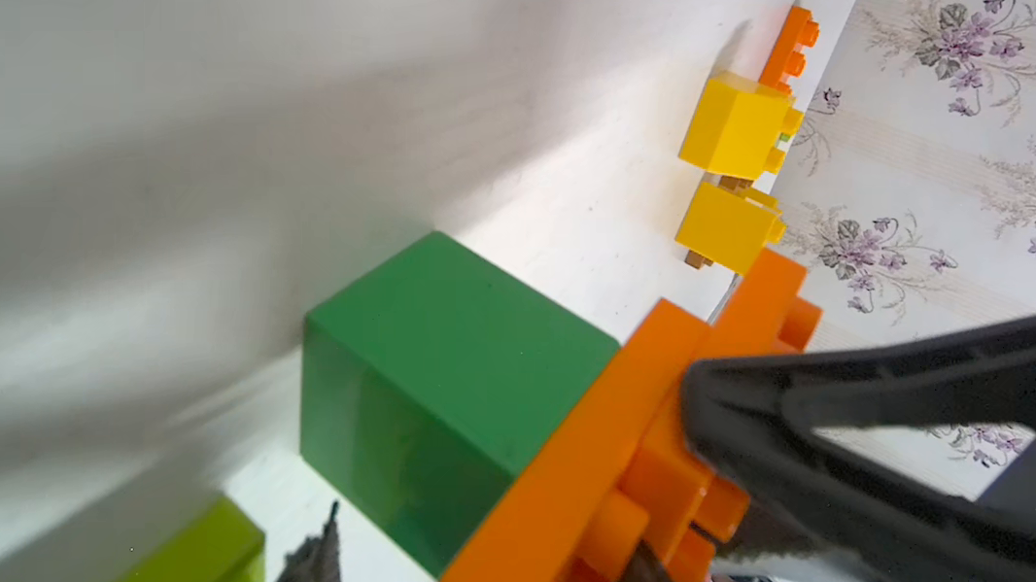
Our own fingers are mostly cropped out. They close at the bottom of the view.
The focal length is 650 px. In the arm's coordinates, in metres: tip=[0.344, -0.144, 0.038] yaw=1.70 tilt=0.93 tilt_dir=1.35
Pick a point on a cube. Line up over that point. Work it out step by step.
Cube: pixel (441, 383)
Spot straight below the gripper: (385, 490)
Offset right in the picture ≈ 0.011 m
Offset up in the picture ≈ 0.018 m
Picture right, in the arm's axes = (cos(yaw), sin(yaw)) = (cos(1.70), sin(1.70)) = (-0.129, 0.992)
Picture up, in the arm's axes = (-sin(yaw), cos(yaw)) = (-0.992, -0.129)
Move = offset right × picture right + offset up × picture up = 0.011 × (-0.129, 0.992) + 0.018 × (-0.992, -0.129) = (-0.019, 0.009) m
Goal = tip + move = (0.344, -0.144) + (-0.019, 0.009) = (0.325, -0.135) m
Distance to move = √((-0.019)² + 0.009²) = 0.021 m
Lined up to begin with (within 0.02 m)? 0.021 ≥ 0.02, so no
